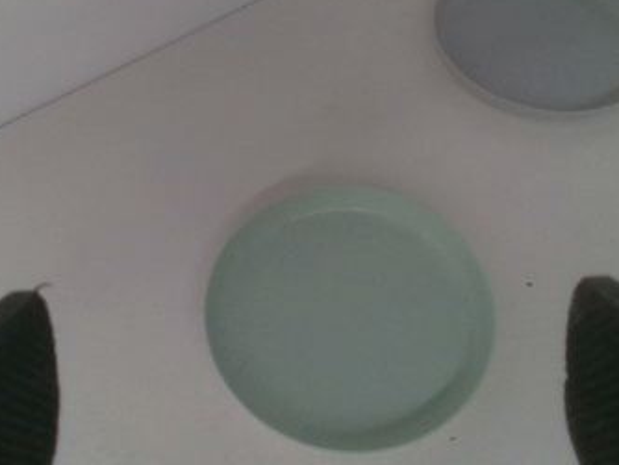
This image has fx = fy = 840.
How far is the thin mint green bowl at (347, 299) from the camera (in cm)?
55.5
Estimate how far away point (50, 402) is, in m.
0.116
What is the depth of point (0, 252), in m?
0.605
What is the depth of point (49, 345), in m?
0.116
